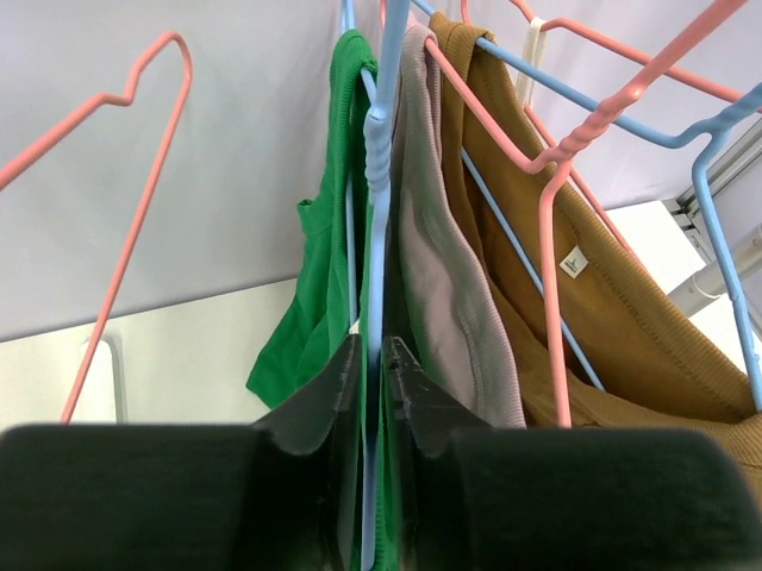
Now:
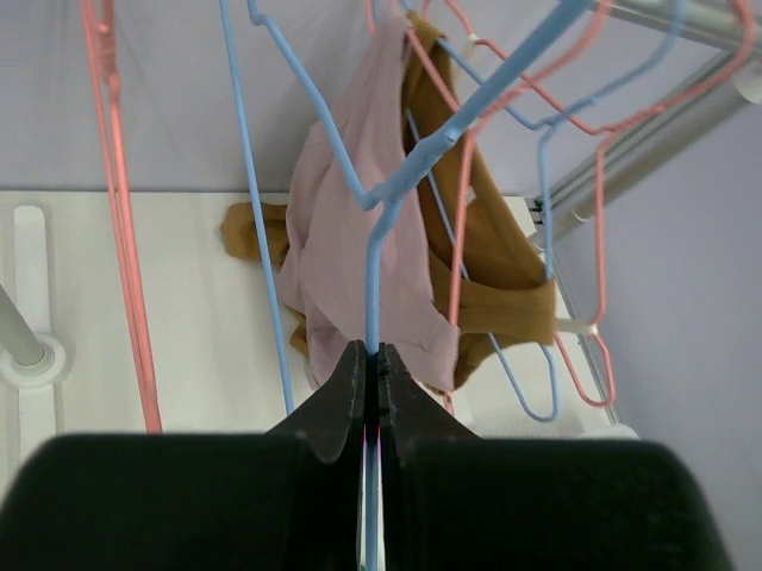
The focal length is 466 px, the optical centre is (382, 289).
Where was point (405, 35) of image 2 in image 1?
[425, 50]
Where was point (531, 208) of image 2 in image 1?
[674, 211]
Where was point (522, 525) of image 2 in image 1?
on the gripper
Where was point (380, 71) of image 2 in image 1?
[404, 111]
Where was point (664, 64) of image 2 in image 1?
out of view
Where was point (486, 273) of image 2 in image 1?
[629, 380]
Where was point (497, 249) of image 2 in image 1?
[641, 343]
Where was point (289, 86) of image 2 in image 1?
[323, 152]
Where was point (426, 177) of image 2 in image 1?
[507, 239]
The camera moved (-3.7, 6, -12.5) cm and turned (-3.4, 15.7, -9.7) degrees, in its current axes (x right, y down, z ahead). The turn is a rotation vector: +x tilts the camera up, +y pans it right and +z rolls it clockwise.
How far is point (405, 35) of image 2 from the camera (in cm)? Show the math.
Match in image 1: (425, 50)
Lens distortion: small
Without the rotation = (425, 50) rotated by (3.4, -15.7, 9.7) degrees = (340, 14)
Parallax in x = 340 - 405 = -65 px
Pixels from centre = 340 - 382 = -42 px
Depth = (focal length * move right - pixels from centre * move ahead) / parallax = (466 * (-3.7) - (-42) * (-12.5)) / (-65) = (-1724.2 - 525) / (-65) = -2249.2 / (-65) = 34.6 cm
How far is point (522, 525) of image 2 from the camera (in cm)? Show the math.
Match in image 1: it moves with the camera, so can't triangulate
Depth ≈ 3.0 cm
